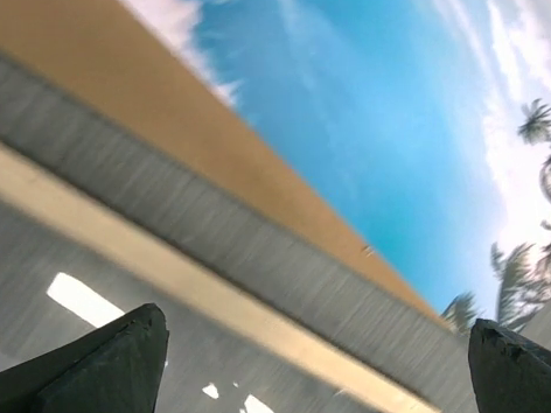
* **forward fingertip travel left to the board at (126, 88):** 9.8 cm.
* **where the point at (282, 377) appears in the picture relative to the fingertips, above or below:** Below.
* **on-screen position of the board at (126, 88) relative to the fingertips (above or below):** Above.
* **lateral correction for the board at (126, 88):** Left.
